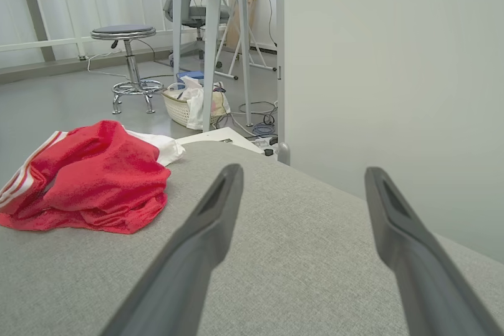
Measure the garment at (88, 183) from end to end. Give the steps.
Real size ≈ 13.1 cm
Edge pixels: (87, 228), (90, 126)
Size in the image = sqrt((90 - 87)^2 + (228 - 126)^2) = 102 px
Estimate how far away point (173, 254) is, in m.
0.072
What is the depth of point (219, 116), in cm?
157.5
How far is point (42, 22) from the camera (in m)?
2.351
